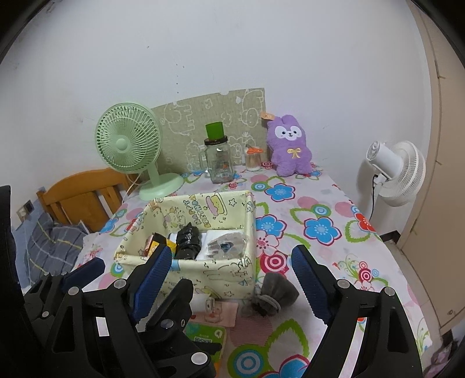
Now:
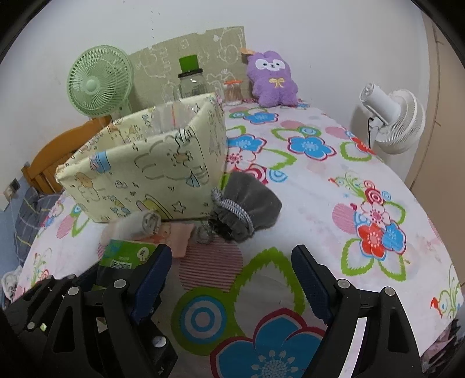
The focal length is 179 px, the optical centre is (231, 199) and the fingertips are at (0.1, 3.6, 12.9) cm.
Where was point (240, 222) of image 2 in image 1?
[273, 308]
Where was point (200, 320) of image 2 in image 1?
[247, 364]
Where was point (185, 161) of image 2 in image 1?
[242, 275]
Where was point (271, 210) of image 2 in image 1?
[292, 298]
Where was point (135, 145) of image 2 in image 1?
[206, 264]
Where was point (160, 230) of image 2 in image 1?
[214, 308]
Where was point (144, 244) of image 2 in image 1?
[217, 328]
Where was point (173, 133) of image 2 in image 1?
[236, 261]
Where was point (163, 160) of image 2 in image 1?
[226, 273]
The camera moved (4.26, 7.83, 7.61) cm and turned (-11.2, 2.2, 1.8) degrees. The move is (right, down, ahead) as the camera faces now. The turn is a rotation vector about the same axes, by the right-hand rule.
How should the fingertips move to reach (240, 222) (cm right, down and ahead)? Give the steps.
Same point in image 1: (273, 308)
Lens distortion: too large to triangulate
Depth ~ 13.8 cm
Right of the camera = (x - centre x) * depth / focal length = (240 - 231) * 13.8 / 179 = 0.7 cm
Down from the camera = (y - centre y) * depth / focal length = (222 - 199) * 13.8 / 179 = 1.8 cm
Offset = (right, down, depth) - fingertips = (0.7, 1.8, 13.8) - (0.1, 3.6, 12.9) = (0.6, -1.8, 0.9) cm
Between the fingers? maybe
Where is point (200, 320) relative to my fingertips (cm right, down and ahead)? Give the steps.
Same point in image 1: (247, 364)
Lens distortion: too large to triangulate
Depth ~ 11.2 cm
Right of the camera ~ -2.3 cm
Down from the camera ~ 9.2 cm
Offset = (right, down, depth) - fingertips = (-2.3, 9.2, 11.2) - (0.1, 3.6, 12.9) = (-2.4, 5.6, -1.7) cm
Between the fingers? no
